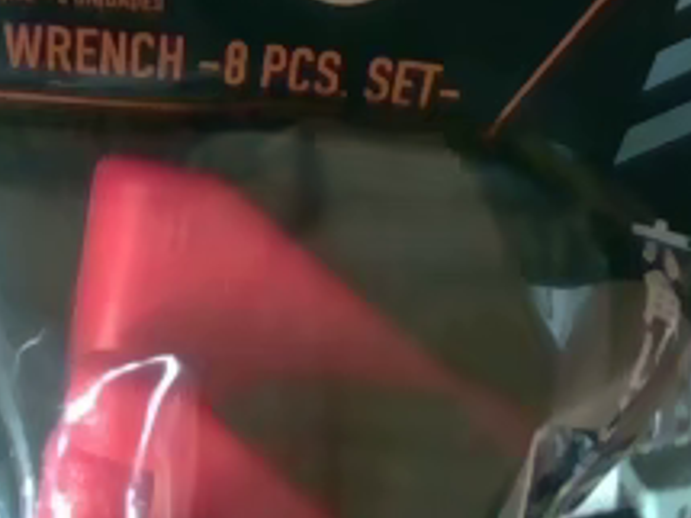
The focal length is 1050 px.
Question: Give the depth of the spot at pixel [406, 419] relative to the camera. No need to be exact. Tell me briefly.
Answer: The spot at pixel [406, 419] sits about 8 centimeters away.

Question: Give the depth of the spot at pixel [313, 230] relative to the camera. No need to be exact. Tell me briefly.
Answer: The spot at pixel [313, 230] sits about 9 centimeters away.

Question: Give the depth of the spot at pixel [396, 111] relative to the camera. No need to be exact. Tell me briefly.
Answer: The spot at pixel [396, 111] sits about 10 centimeters away.

